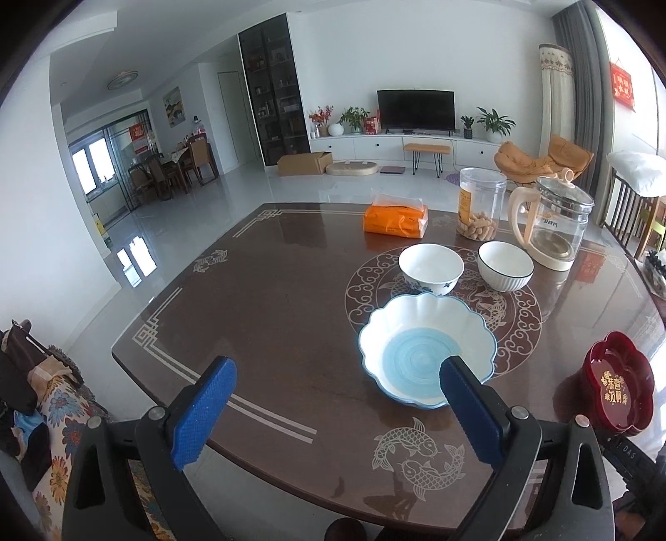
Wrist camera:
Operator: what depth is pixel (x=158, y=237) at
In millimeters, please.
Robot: Looking through the camera, pixel (x=158, y=237) is about 2472 millimeters away.
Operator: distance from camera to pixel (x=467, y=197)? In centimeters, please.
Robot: Pixel (x=467, y=197) has a depth from the camera of 48.5 centimeters.
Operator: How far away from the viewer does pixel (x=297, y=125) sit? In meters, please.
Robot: The distance from the camera to pixel (x=297, y=125) is 2.797 meters.
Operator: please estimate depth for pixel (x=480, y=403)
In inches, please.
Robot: In this image, the depth of pixel (x=480, y=403) is roughly 2.8 inches.
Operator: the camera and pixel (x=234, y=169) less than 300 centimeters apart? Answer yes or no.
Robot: no
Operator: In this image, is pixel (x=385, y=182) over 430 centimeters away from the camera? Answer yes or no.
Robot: no
